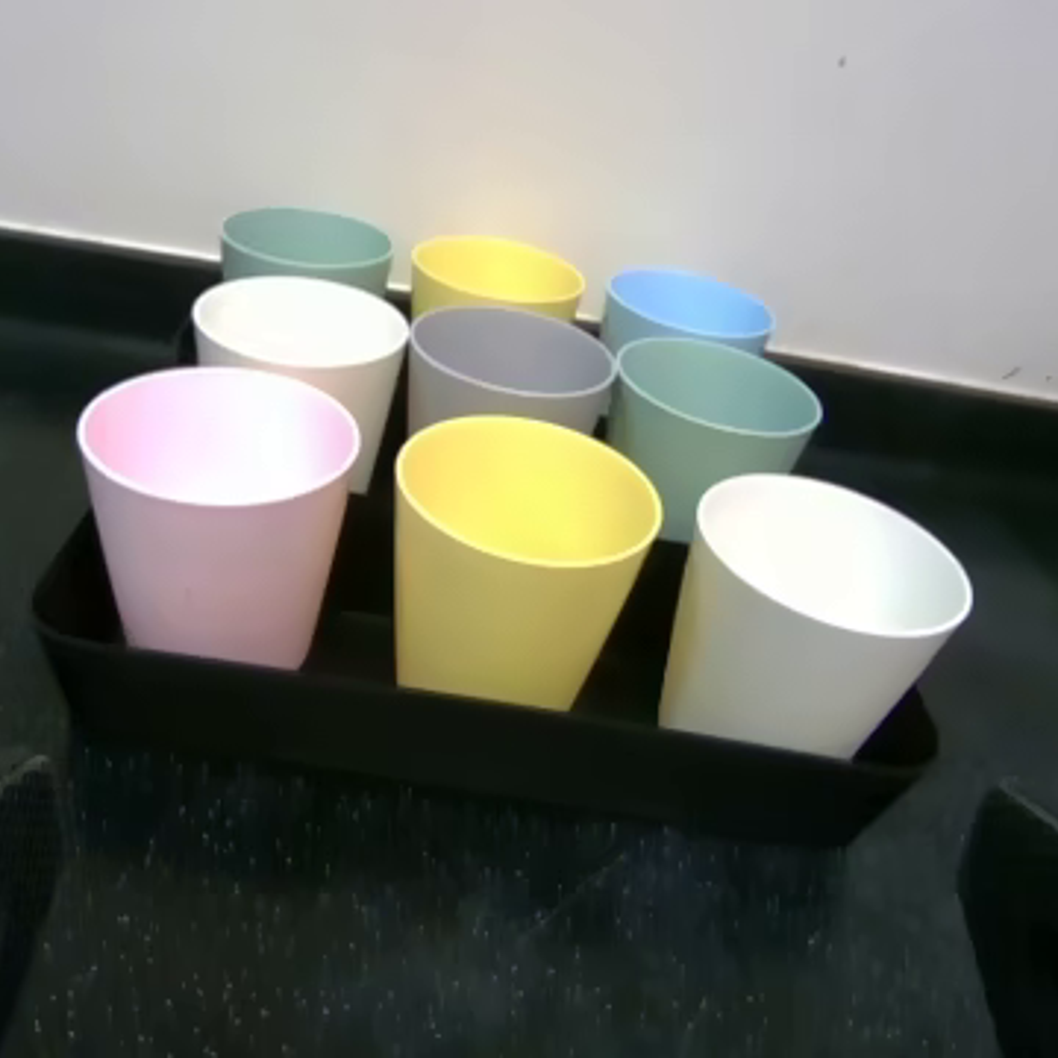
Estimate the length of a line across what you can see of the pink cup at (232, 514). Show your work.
True size ≈ 7.1 cm
Edges: (88, 493), (338, 530)
Apparent size = √((338 - 88)² + (530 - 493)²) = 253 px
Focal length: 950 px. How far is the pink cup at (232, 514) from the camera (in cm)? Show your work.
Depth = focal length · true size / apparent size = 950 · 7.1 / 253 = 26.7 cm
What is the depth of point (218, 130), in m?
0.48
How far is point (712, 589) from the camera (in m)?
0.27
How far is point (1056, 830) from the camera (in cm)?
8.5
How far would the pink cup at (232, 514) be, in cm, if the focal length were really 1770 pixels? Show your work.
Depth = focal length · true size / apparent size = 1770 · 7.1 / 253 = 49.7 cm
